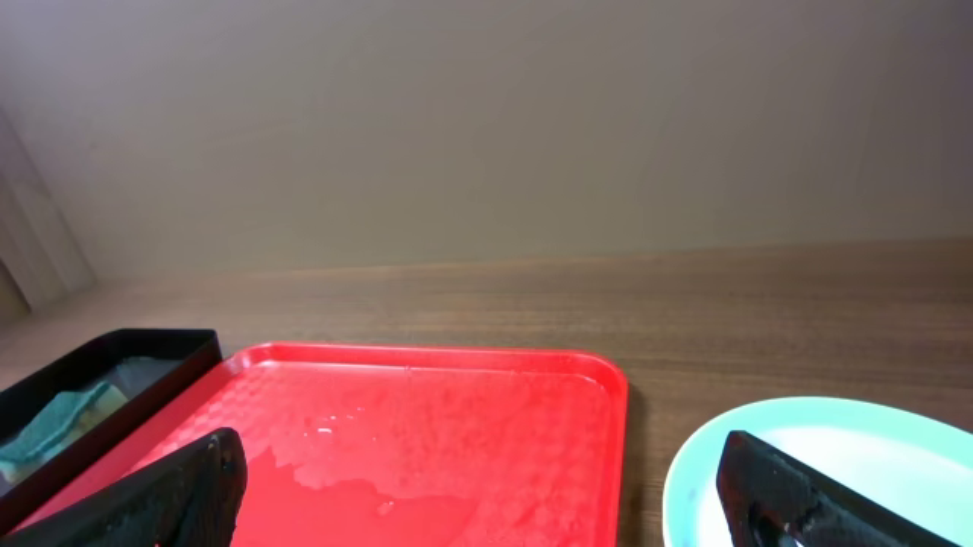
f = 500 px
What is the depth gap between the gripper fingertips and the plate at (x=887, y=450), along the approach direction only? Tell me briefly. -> About 14.2 cm.
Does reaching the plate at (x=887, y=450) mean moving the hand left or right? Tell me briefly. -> The answer is right.
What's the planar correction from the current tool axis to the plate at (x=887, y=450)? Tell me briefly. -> You'd move 23.1 cm to the right and 13.8 cm down.
